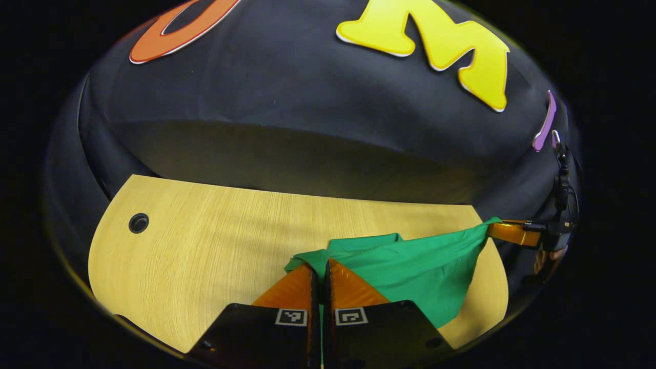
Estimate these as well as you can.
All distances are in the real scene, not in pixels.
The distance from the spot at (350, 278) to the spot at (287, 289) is 4.3 cm.
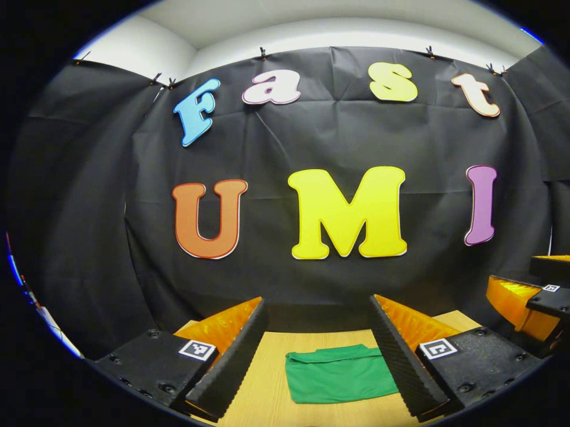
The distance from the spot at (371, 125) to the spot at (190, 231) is 68.8 cm.
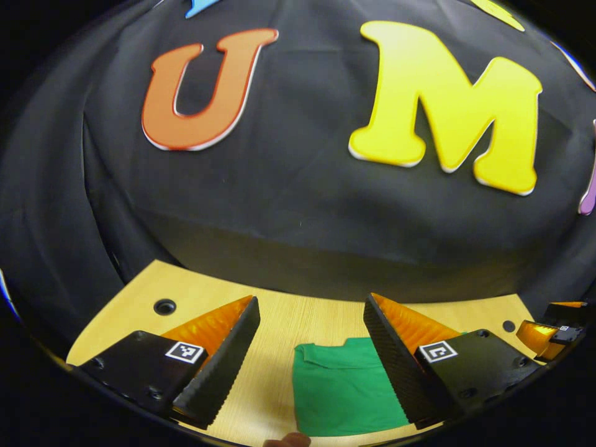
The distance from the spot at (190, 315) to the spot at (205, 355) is 36.3 cm.
